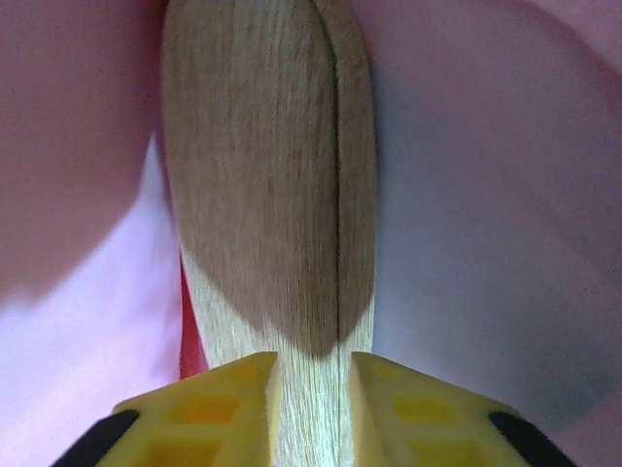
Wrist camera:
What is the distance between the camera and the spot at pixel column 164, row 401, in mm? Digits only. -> 67
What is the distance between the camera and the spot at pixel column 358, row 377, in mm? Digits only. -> 78
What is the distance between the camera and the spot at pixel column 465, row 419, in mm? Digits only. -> 62
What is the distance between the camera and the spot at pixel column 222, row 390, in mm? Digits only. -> 72
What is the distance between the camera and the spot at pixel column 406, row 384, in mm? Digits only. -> 74
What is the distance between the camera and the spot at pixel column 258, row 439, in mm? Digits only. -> 61
